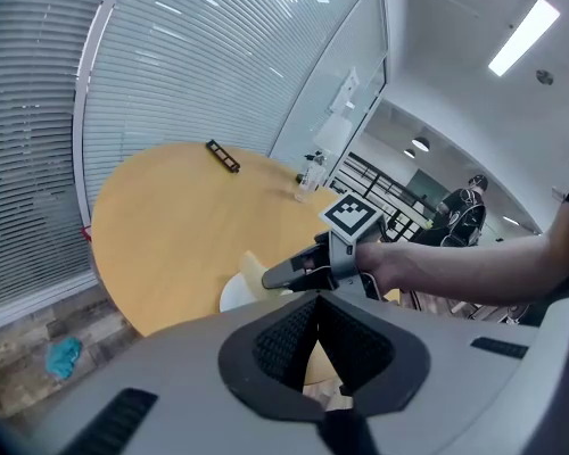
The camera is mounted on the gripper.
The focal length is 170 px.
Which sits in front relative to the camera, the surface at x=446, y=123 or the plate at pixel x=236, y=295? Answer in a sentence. Of the surface at x=446, y=123 and the plate at pixel x=236, y=295, the shallower in depth is the plate at pixel x=236, y=295.
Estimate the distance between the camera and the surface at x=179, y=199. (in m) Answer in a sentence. The depth at the surface at x=179, y=199 is 0.39 meters.
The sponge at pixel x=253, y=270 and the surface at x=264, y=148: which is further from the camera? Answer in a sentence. Between the sponge at pixel x=253, y=270 and the surface at x=264, y=148, the one lying at greater depth is the surface at x=264, y=148.
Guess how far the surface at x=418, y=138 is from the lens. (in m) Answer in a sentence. In this image, the depth of the surface at x=418, y=138 is roughly 2.83 meters.
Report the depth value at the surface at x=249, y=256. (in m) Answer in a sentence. The z-distance from the camera to the surface at x=249, y=256 is 0.29 meters.
